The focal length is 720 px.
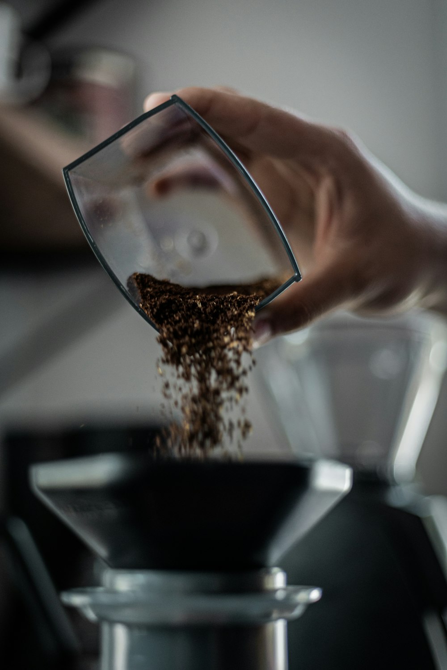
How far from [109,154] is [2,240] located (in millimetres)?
770

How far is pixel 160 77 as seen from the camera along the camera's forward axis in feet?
4.30

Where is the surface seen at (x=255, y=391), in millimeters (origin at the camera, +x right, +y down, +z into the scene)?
(52, 93, 1177)

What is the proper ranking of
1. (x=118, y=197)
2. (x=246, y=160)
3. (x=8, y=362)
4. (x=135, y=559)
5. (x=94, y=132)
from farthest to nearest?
(x=8, y=362) > (x=94, y=132) > (x=246, y=160) > (x=118, y=197) > (x=135, y=559)

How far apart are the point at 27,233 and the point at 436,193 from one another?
668 mm

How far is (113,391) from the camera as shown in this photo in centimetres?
126

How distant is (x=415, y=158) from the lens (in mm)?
1216

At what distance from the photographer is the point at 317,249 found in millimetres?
503

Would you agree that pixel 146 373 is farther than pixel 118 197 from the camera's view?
Yes

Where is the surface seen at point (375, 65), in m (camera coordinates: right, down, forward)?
(0.26, -0.45, 1.21)

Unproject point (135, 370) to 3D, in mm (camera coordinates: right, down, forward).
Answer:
(-155, 62, 1263)

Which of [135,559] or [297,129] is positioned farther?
[297,129]

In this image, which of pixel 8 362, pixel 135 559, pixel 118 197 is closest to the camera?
pixel 135 559

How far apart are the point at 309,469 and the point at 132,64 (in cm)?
100

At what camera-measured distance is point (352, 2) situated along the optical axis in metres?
1.20

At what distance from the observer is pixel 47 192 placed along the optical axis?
2.77 feet

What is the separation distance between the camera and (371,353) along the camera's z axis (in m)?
0.82

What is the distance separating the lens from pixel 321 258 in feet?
1.60

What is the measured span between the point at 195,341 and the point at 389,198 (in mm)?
177

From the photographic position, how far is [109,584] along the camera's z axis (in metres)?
0.37

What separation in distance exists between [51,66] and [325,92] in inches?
19.6

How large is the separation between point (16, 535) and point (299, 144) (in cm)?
47

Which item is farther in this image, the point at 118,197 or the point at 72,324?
the point at 72,324
